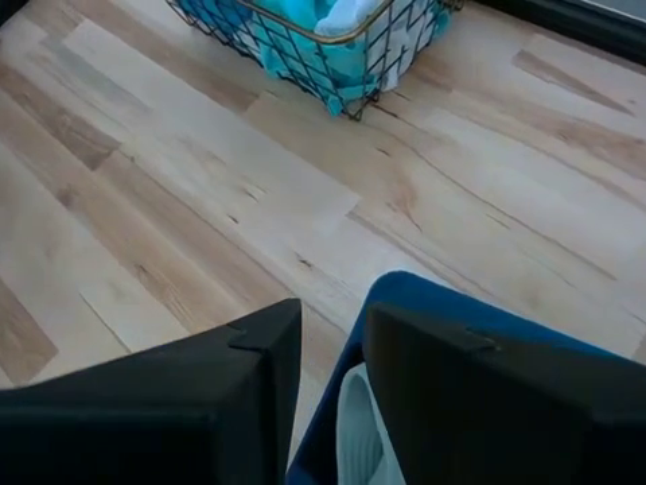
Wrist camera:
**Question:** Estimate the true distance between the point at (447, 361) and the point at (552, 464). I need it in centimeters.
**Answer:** Close to 2.2 cm.

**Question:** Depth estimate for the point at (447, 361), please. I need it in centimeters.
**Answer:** Its depth is about 6.7 cm.

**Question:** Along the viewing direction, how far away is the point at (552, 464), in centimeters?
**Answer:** Close to 4.6 cm.

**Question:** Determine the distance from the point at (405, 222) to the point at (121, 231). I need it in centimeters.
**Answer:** Straight line: 25.3 cm.

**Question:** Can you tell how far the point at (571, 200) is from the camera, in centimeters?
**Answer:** Roughly 34.1 cm from the viewpoint.

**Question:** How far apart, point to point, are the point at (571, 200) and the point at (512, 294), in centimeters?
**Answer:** The distance is about 8.8 cm.

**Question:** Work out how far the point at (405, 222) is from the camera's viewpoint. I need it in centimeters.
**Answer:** About 35.4 cm.

